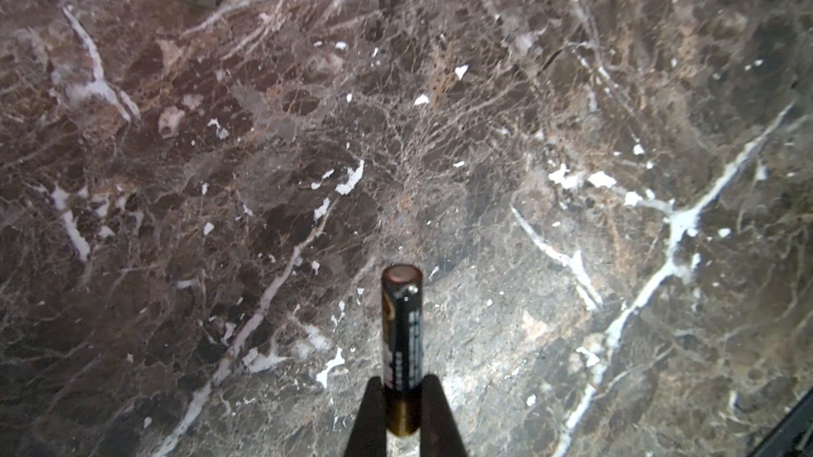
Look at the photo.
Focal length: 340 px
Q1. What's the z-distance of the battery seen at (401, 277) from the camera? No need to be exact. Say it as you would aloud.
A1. eighty-two millimetres

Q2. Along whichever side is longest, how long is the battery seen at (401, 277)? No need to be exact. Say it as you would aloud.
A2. forty-four millimetres

